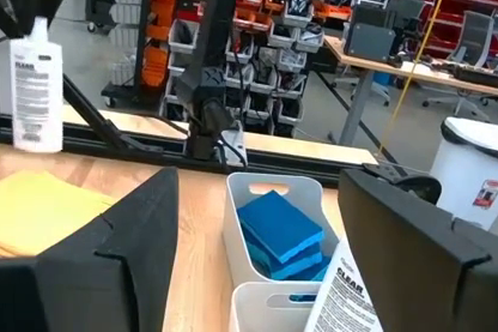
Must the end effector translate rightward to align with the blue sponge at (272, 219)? yep
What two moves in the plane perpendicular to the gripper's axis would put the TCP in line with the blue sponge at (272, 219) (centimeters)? right by 4.4cm; down by 23.6cm
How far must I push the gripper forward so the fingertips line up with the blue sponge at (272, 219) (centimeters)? 31.7cm
